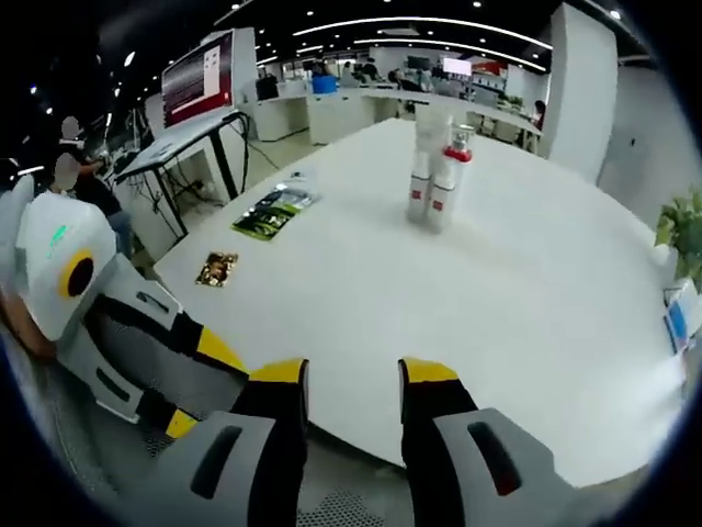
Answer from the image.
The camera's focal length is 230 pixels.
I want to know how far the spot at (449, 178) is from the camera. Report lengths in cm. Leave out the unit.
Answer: 29.0
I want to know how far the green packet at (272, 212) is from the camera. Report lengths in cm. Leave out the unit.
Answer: 40.4
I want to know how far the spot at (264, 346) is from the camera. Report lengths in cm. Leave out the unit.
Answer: 22.8
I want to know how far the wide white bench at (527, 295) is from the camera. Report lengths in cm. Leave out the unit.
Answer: 25.3
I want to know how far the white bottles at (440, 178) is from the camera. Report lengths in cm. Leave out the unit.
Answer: 29.2
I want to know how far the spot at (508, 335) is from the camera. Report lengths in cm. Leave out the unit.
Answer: 21.8
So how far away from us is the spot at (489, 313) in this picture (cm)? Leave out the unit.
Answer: 24.2
